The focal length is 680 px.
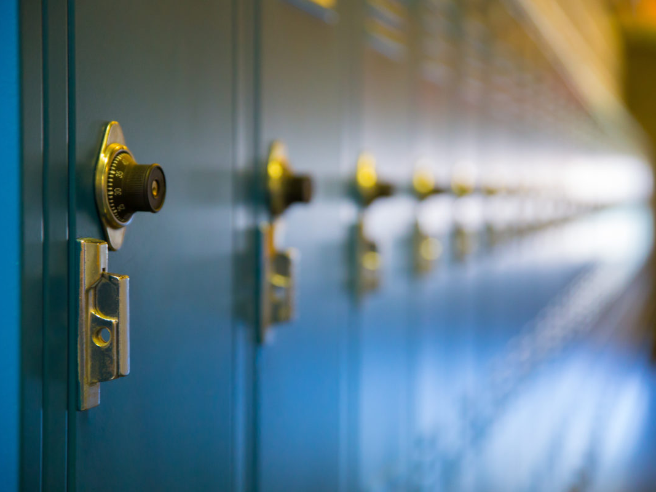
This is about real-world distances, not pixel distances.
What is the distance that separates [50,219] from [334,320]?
69cm

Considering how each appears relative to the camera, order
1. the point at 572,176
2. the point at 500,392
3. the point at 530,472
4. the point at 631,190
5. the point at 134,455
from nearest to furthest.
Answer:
the point at 134,455
the point at 500,392
the point at 530,472
the point at 572,176
the point at 631,190

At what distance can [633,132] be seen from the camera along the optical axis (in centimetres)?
965

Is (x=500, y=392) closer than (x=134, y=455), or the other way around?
(x=134, y=455)

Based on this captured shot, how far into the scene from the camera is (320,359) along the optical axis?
3.65ft

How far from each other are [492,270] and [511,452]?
76 cm

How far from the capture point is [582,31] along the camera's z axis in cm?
595

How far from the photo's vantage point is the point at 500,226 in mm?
2432

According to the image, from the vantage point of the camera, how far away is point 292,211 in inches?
40.2

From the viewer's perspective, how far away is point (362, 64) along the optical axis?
1278 mm

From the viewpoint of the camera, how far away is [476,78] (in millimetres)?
2106

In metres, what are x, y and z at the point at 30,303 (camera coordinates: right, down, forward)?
(-0.23, 0.04, 0.53)

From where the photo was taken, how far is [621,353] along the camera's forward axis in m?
7.61

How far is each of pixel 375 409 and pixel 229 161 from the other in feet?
2.31

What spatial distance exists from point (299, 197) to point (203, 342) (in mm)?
248

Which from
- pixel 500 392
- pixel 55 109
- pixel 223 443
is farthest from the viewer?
pixel 500 392

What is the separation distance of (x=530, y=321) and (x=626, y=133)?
251 inches

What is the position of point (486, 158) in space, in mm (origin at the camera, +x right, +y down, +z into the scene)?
(531, -293, 2280)

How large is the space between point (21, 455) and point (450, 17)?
64.0 inches

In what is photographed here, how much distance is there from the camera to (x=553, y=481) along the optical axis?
3.68m

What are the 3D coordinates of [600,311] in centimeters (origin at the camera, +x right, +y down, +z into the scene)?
(234, 56, 584)

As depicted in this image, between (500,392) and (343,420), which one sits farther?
(500,392)

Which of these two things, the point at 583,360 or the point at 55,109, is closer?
the point at 55,109
